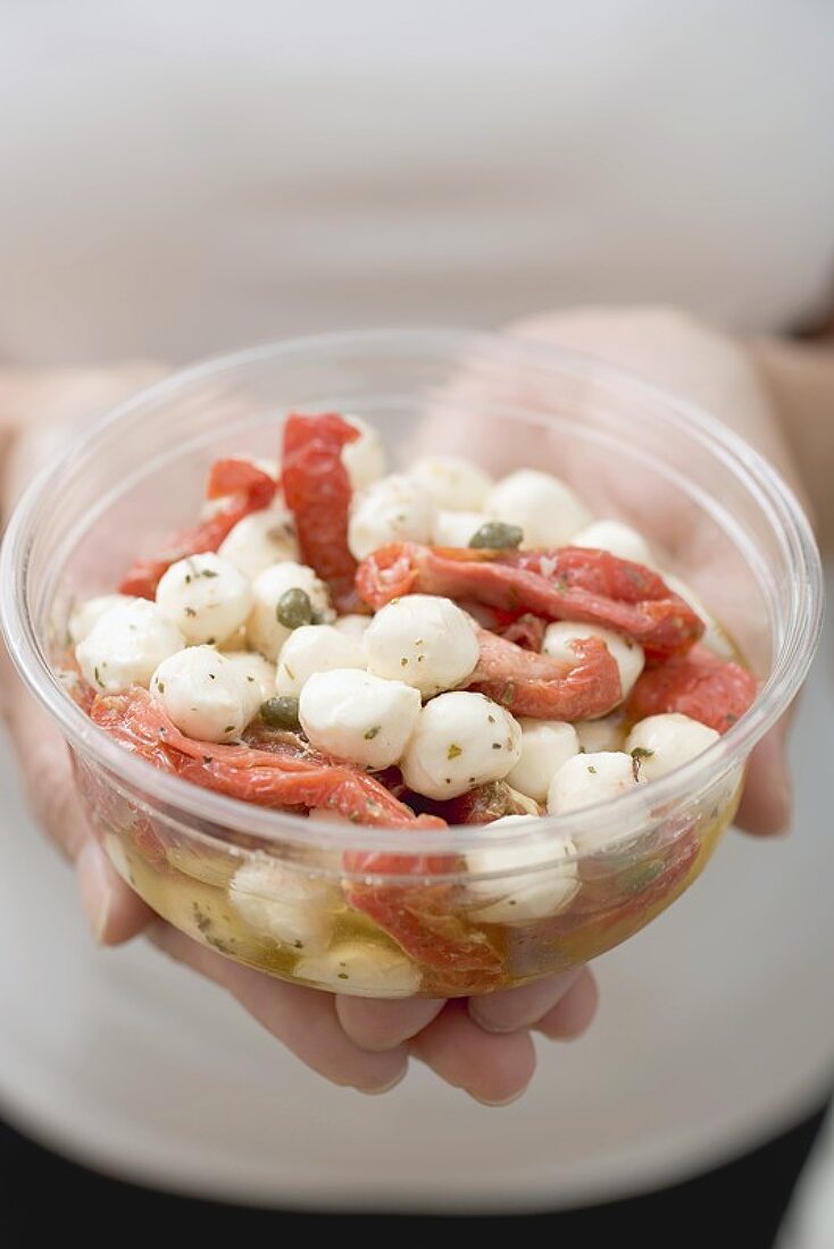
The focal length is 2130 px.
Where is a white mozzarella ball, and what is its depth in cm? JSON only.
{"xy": [361, 971], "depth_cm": 30.3}
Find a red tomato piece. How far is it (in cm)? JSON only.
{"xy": [252, 766], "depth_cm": 30.3}
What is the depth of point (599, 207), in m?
0.45
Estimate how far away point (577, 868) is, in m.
0.30
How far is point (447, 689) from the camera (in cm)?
31.6
